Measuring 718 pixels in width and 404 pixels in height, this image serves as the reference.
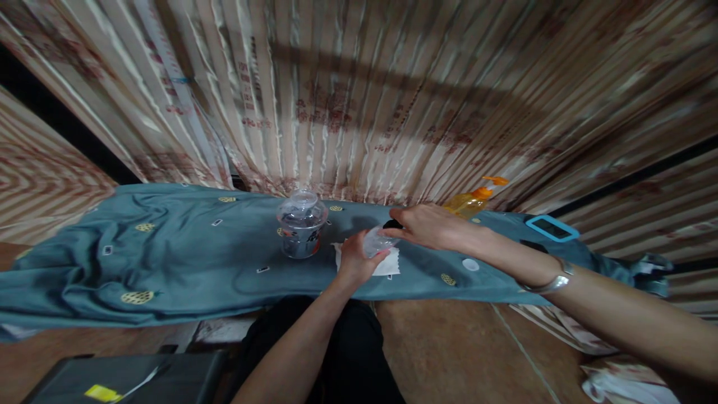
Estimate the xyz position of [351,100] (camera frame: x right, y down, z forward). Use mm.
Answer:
(-6, -547, 700)

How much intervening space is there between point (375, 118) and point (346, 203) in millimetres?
511

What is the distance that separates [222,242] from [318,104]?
0.706 meters

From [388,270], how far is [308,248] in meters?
0.209

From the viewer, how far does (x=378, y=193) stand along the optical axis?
101.7 centimetres

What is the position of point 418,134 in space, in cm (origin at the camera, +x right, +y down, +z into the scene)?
(30.1, -43.8, 82.5)

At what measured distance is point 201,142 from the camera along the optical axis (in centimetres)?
78.6

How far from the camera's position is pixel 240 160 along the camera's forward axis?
922mm

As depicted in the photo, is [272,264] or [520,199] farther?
[520,199]

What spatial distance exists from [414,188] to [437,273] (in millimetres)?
670

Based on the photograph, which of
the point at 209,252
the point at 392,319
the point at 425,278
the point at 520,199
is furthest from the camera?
the point at 520,199

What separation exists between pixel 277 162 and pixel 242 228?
0.569 m

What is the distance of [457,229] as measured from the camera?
0.212 metres

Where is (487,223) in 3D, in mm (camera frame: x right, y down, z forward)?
(531, 90, 711)

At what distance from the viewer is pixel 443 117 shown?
762mm

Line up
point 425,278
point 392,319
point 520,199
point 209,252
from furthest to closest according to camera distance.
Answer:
point 520,199 > point 392,319 > point 425,278 > point 209,252

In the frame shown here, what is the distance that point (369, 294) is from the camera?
0.382 metres

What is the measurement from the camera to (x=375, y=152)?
0.863 meters

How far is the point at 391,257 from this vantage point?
0.464 metres

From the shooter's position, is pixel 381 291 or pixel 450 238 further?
pixel 381 291

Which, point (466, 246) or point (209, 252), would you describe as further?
point (209, 252)

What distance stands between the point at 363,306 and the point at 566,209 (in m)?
1.012

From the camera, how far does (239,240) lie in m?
0.422
